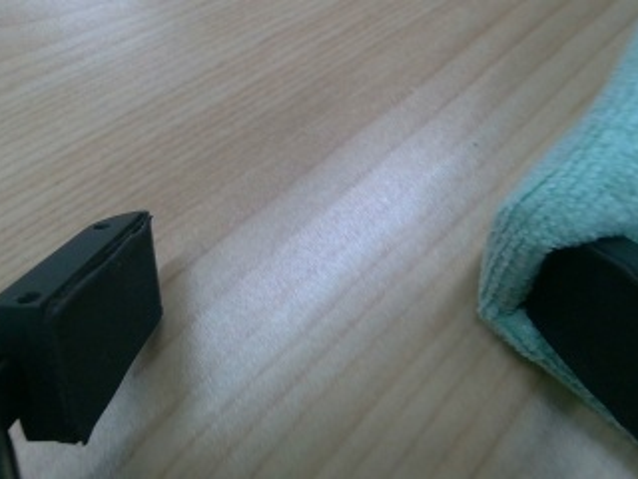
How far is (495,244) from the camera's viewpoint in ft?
0.280

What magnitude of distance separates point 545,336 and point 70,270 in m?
0.087

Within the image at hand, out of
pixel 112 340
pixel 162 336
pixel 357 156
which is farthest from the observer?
pixel 357 156

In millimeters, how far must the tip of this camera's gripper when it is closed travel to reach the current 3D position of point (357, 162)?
29

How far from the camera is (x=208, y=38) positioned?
0.136 metres

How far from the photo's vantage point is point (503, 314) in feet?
0.322

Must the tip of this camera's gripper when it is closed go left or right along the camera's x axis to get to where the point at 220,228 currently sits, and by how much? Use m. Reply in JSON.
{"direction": "left", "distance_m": 0.034}

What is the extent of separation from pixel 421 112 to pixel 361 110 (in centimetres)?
1.8

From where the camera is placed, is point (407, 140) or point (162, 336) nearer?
point (162, 336)

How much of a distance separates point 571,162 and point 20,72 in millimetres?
149

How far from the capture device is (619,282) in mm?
69

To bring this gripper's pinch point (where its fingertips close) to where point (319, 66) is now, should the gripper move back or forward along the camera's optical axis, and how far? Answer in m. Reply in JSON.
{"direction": "forward", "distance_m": 0.020}

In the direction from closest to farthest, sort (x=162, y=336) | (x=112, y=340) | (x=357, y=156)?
(x=112, y=340) < (x=162, y=336) < (x=357, y=156)

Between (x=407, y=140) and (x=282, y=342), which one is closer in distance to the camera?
(x=282, y=342)

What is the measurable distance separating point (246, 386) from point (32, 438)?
4.1cm

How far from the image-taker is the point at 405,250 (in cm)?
11.0

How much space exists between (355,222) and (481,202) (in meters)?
0.035

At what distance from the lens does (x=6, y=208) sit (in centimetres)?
11.0

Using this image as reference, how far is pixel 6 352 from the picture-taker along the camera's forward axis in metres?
0.062

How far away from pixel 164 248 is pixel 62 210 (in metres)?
0.029

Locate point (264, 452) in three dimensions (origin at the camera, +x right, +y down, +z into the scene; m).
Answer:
(-0.011, 0.044, 0.090)

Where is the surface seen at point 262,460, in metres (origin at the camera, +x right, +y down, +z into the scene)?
(-0.012, 0.046, 0.089)

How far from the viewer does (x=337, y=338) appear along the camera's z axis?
10.0 centimetres

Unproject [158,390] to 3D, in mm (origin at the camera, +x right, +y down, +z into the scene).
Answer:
(-35, 33, 94)

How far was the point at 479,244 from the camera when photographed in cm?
11.1

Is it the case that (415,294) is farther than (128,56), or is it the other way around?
(128,56)

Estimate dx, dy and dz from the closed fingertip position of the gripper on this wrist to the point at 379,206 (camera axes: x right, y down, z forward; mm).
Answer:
(7, -16, 1)
